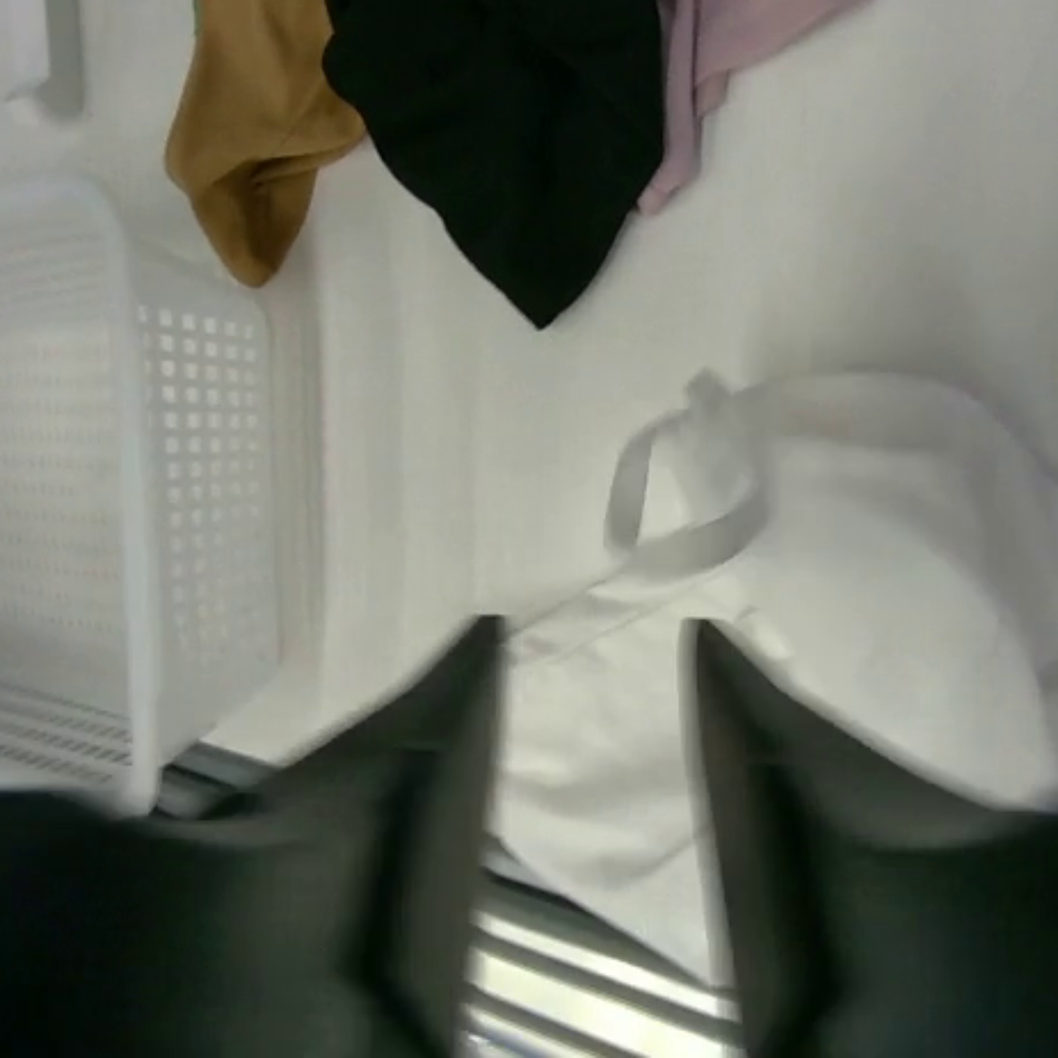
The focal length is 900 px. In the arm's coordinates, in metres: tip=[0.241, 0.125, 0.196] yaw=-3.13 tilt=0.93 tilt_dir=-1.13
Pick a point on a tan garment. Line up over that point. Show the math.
Tan garment: at (259, 119)
Spot straight below the gripper: (861, 546)
Error right in the picture ~ -0.251 m
Error up in the picture ~ 0.180 m
Picture right, in the arm's axes = (cos(yaw), sin(yaw)) = (cos(-3.13), sin(-3.13)) = (-1.000, -0.012)
Picture up, in the arm's axes = (-sin(yaw), cos(yaw)) = (0.012, -1.000)
Move = error right * picture right + error up * picture up = -0.251 * (-1.000, -0.012) + 0.180 * (0.012, -1.000) = (0.253, -0.177) m
Target = tip + move = (0.241, 0.125) + (0.253, -0.177) = (0.494, -0.052) m
Distance to move = sqrt(0.253**2 + (-0.177)**2) = 0.309 m
Lined up to begin with (within 0.02 m)? 0.309 >= 0.02, so no
